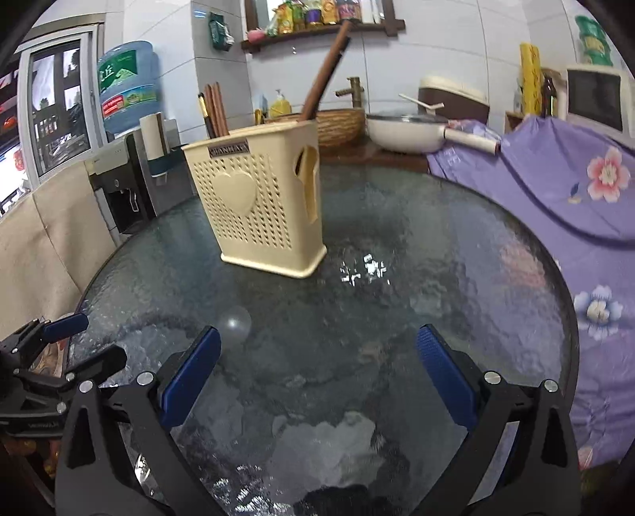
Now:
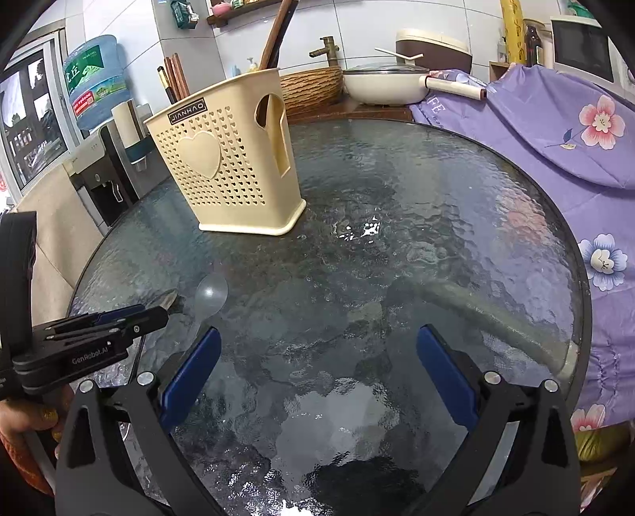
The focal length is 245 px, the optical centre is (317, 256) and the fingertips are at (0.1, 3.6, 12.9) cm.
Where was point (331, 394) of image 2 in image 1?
[340, 425]
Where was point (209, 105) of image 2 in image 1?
[251, 149]
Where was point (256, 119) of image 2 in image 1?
[295, 170]
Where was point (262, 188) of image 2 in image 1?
[291, 233]
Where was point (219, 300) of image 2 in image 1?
[242, 333]
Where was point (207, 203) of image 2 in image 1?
[234, 237]
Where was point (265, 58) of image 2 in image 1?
[309, 109]
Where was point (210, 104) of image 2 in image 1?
[253, 148]
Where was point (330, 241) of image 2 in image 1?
[346, 288]
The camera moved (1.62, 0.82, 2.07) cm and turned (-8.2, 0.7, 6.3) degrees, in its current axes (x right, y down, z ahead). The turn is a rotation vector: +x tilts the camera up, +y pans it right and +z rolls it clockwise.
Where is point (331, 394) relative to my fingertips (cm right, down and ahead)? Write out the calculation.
Same point in image 1: (340, 425)
Lens distortion: too large to triangulate
Depth: about 12.9 cm
Right of the camera: about 0.8 cm
Down from the camera: about 8.3 cm
Offset = (right, down, depth) - fingertips = (0.8, 8.3, 12.9) - (0.1, 3.6, 12.9) = (0.7, 4.7, 0.0) cm
Would closing now pinch that exact spot? no
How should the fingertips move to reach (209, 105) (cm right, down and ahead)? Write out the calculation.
Same point in image 1: (251, 149)
Lens distortion: too large to triangulate
Depth: about 15.4 cm
Right of the camera: about -8.6 cm
Down from the camera: about -12.0 cm
Offset = (right, down, depth) - fingertips = (-8.6, -12.0, 15.4) - (0.1, 3.6, 12.9) = (-8.7, -15.6, 2.5) cm
Would closing now pinch that exact spot? no
